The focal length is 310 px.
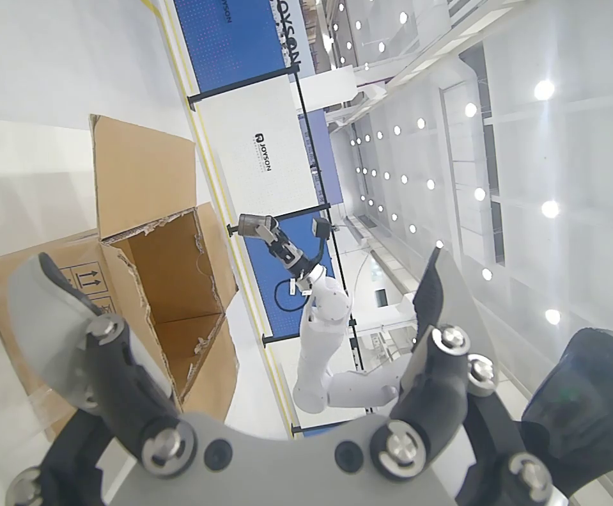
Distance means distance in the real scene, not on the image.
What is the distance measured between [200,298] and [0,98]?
1120 millimetres

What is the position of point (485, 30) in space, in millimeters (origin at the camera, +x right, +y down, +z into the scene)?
(2717, -3353, 4454)

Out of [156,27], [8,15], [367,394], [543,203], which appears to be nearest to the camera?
[367,394]

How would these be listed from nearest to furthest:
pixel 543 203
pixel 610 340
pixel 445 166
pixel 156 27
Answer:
pixel 610 340 < pixel 156 27 < pixel 543 203 < pixel 445 166

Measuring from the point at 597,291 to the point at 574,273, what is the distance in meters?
0.349

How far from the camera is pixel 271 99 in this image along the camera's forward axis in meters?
2.955

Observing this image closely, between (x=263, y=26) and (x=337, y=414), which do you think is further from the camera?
(x=337, y=414)

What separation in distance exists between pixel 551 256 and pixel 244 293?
4.288 meters

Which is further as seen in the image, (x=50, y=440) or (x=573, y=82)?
(x=573, y=82)

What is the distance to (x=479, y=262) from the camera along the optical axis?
5798mm

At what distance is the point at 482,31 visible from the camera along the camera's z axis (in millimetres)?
4480

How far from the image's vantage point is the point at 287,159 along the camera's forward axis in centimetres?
312.4

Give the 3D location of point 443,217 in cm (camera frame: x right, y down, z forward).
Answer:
(285.7, -73.7, 652.3)

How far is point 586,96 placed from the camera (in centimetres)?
340.7

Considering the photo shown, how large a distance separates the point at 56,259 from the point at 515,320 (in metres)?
6.398

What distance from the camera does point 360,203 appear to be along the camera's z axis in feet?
26.508

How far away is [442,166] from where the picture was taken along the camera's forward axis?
235.57 inches

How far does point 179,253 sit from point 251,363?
2.988 m

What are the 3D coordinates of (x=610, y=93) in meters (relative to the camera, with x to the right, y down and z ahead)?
(3.291, -1.708, 3.165)

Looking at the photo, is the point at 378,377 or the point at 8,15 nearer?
the point at 378,377

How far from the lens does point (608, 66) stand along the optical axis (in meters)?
3.092

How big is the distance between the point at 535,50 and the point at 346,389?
5126mm

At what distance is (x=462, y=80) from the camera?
5000mm
